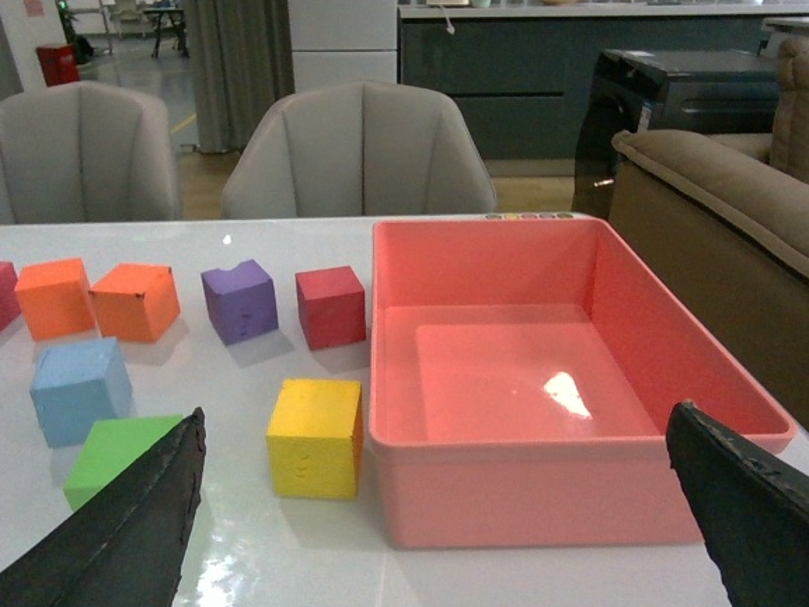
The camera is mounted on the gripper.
The gripper needs to line up with the green cube; what side-to-side move does that take? A rough figure will do. Answer in a sentence.
=> To line the gripper up with the green cube, it needs to move 18 centimetres left.
How far forward is the green cube, measured from the fingertips along where the gripper points? A rough figure will do. Answer in a sentence.
=> The green cube lies ahead of the gripper tips, along the gripper axis, by 20 centimetres.
